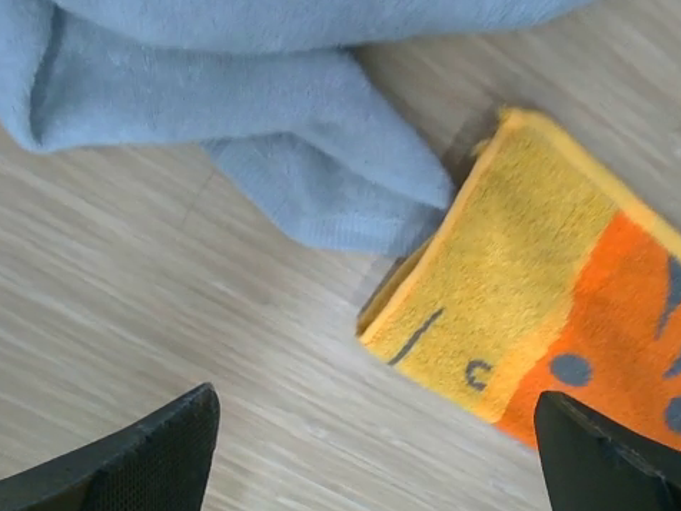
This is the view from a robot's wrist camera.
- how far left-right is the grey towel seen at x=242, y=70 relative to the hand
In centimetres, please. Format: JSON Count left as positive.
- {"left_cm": 5}
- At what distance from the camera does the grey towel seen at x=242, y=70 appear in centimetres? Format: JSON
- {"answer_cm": 20}
